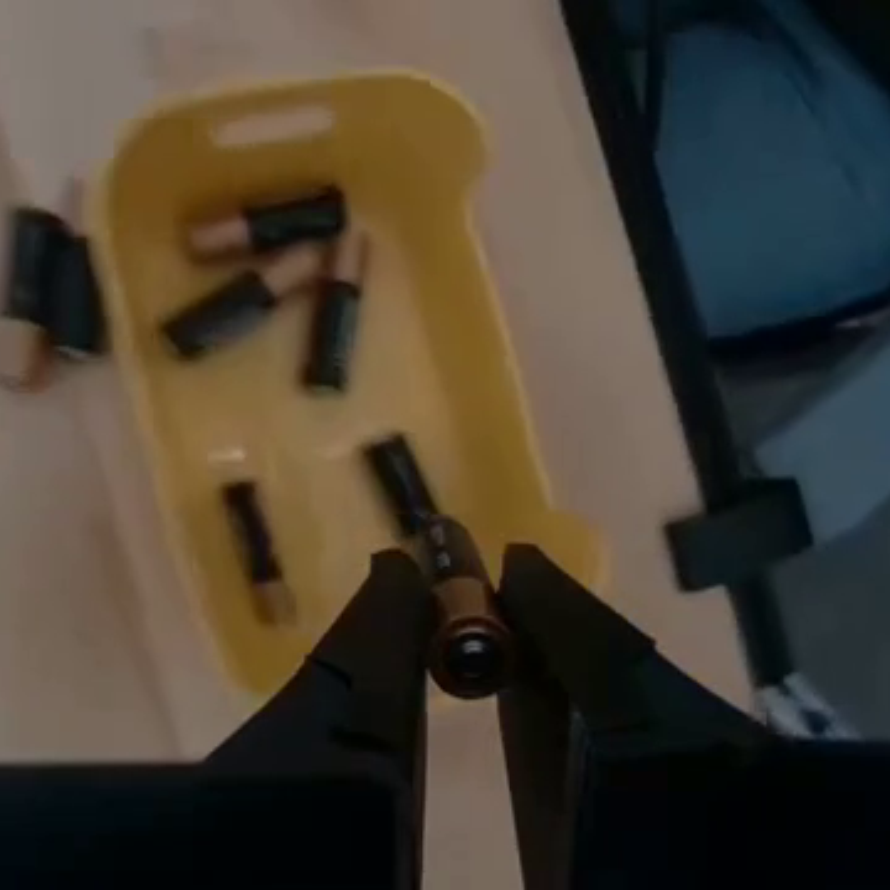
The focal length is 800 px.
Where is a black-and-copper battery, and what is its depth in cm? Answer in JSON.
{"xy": [270, 594], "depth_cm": 23.9}
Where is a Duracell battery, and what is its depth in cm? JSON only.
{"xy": [265, 226], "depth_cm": 23.8}
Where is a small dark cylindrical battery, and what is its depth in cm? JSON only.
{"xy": [391, 461], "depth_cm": 24.8}
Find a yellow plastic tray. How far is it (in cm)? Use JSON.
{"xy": [233, 421], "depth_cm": 24.2}
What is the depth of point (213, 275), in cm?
24.3
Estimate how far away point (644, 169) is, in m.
0.291
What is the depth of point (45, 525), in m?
0.225
